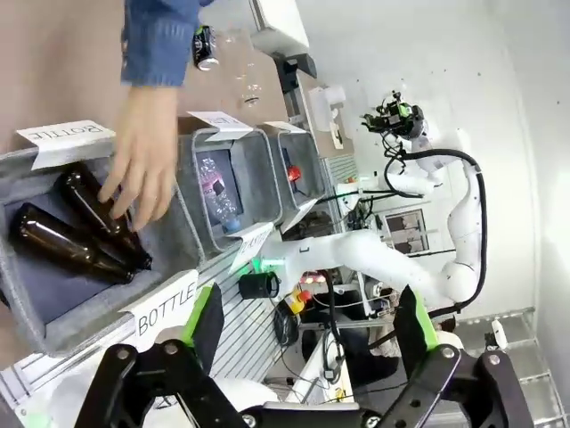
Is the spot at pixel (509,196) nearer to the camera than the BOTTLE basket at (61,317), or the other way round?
the BOTTLE basket at (61,317)
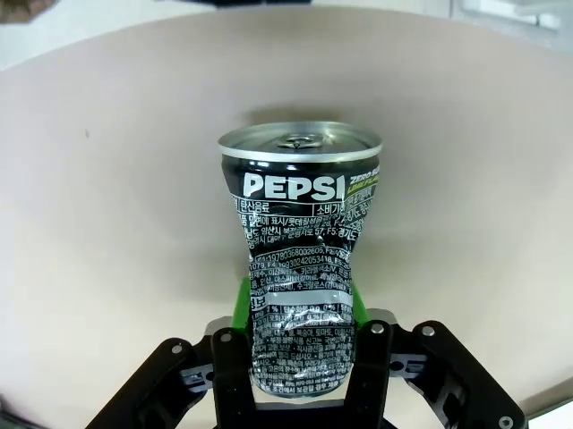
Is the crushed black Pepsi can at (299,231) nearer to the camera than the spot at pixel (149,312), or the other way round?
the crushed black Pepsi can at (299,231)
